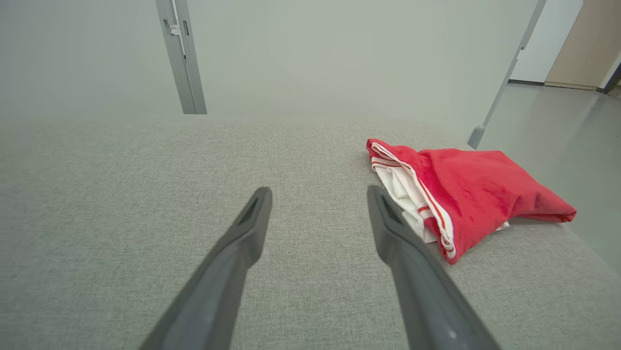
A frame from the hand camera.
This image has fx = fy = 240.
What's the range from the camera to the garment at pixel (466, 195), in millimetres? About 243 mm
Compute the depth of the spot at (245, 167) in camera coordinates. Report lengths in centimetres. About 29.7 cm
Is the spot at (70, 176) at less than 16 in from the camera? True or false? True
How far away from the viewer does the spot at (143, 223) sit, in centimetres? About 21.7 cm
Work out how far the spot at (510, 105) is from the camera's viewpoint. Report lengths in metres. About 2.301 m
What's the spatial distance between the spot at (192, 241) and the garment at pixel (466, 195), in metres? About 0.267 m
